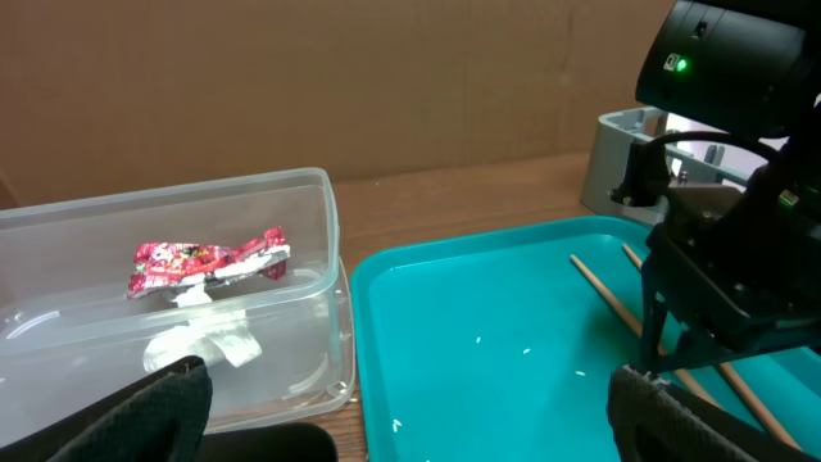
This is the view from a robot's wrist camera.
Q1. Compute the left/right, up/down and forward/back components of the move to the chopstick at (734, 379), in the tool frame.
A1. right 21.5 cm / down 13.7 cm / forward 13.3 cm

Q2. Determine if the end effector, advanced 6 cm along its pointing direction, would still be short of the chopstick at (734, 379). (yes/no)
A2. yes

